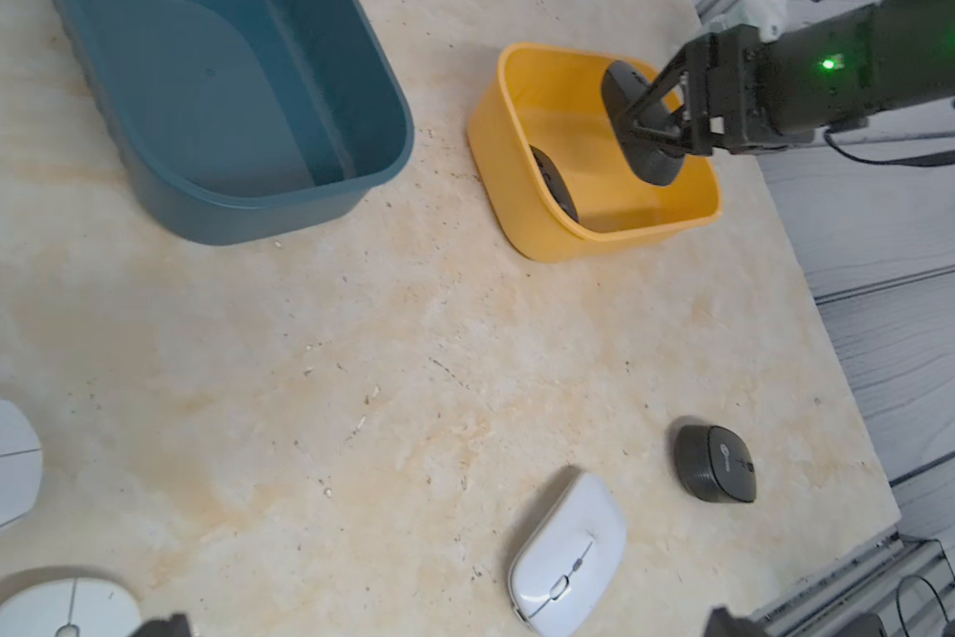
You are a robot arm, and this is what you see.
- Along the approach axis, how far is the blue storage box at column 226, row 45 ahead of the jaws?
- roughly 33.3 centimetres
- Looking through the wrist camera, do I go up or down to face the blue storage box at column 226, row 45 head-on?
- up
- Advance the TCP 14 centimetres along its approach direction: would it remain short of the white mouse at column 570, row 557? Answer yes or no.
- yes
